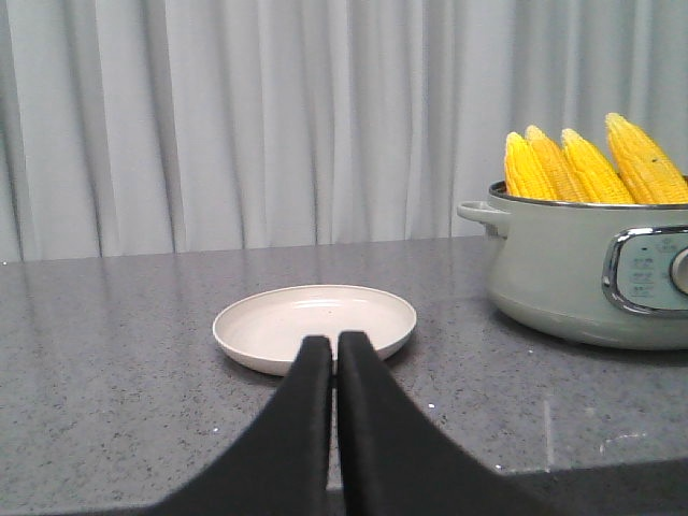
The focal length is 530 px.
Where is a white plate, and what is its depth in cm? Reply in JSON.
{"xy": [259, 330], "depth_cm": 52.5}
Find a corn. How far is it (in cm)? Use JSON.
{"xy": [650, 176], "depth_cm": 55.4}
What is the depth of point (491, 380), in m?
0.434
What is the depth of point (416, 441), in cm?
7.6
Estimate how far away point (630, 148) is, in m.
0.579
